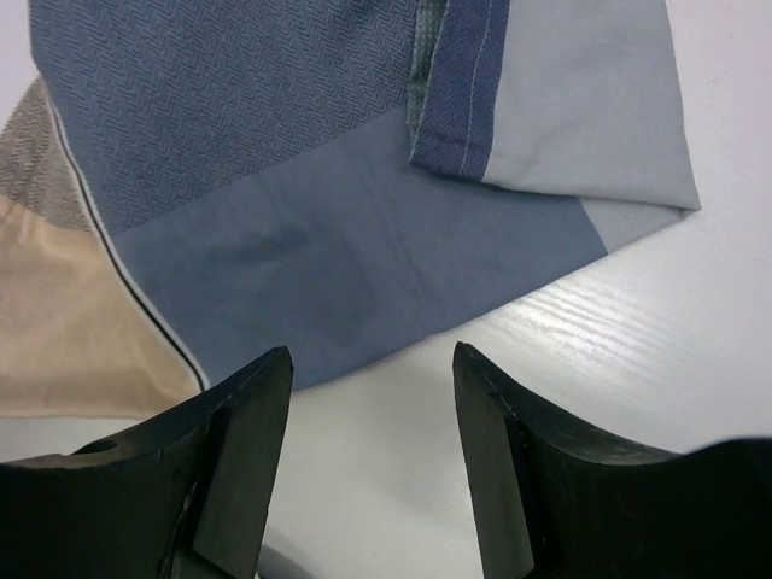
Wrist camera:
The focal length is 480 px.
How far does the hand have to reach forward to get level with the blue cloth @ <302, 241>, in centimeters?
9 centimeters

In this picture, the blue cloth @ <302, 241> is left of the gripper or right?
left

